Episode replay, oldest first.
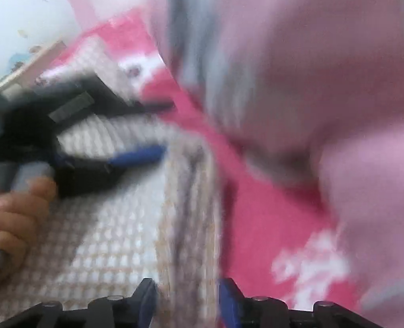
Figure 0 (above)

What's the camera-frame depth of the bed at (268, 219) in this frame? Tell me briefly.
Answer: Looks like 8.9 inches.
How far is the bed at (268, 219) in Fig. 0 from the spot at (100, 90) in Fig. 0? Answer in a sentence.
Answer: That's roughly 6.8 inches.
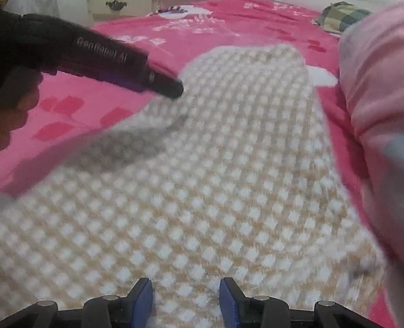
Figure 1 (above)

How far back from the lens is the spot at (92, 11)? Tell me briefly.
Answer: About 51.0 inches from the camera.
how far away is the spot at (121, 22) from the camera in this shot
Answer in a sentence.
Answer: That's 28.0 inches.
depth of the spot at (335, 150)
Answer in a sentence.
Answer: I'd estimate 12.4 inches.
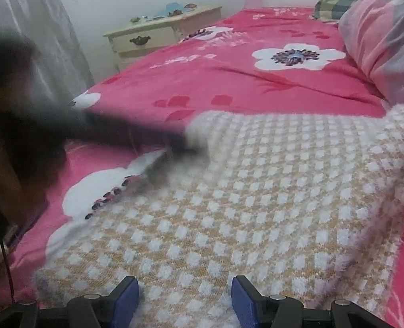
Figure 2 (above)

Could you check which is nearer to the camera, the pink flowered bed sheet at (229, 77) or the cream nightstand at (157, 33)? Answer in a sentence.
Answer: That's the pink flowered bed sheet.
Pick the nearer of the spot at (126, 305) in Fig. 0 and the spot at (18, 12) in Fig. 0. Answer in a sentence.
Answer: The spot at (126, 305) in Fig. 0 is closer.
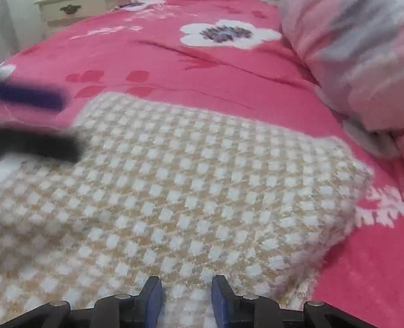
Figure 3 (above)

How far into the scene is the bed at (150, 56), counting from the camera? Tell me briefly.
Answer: Close to 21.4 inches.
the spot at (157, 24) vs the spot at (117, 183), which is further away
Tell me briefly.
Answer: The spot at (157, 24), I'd say.
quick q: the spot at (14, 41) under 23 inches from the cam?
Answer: nope
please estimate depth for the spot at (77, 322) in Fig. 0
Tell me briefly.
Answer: Roughly 2.9 inches.
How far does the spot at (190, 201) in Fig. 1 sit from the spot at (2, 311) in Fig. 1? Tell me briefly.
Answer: roughly 6.2 inches
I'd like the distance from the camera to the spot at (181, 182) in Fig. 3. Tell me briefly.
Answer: Around 6.6 inches.
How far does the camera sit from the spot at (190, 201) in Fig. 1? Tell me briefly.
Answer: About 8.5 inches from the camera.
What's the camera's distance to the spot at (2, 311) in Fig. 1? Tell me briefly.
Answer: Roughly 5.6 inches from the viewpoint.
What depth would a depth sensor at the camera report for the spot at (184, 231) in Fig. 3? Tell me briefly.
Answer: About 5.8 inches from the camera.
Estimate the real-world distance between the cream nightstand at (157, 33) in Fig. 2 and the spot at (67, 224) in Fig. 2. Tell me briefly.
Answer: About 49.3 inches.
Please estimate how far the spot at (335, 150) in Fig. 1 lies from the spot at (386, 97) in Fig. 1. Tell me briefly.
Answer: Just about 4.4 inches.
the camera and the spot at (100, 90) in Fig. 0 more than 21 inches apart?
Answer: nope
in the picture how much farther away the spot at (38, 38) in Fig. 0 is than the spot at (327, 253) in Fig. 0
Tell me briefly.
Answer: Approximately 44.9 inches.
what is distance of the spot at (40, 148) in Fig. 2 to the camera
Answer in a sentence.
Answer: The depth is 7.9 inches.
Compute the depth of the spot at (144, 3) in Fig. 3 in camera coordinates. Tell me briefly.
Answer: Close to 36.2 inches.
